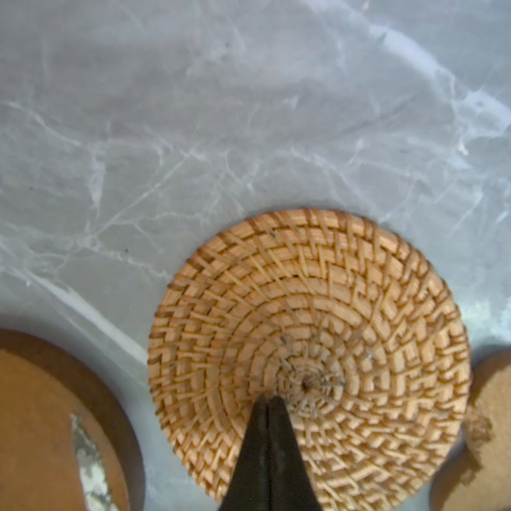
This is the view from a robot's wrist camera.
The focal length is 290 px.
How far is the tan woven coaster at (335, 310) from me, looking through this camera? 9.2cm.
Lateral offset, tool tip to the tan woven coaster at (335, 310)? 2.2cm right.
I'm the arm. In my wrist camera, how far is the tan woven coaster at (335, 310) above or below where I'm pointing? 3.0cm up.
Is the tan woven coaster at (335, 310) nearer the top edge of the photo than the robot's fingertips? Yes.
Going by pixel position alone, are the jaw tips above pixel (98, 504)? Yes.
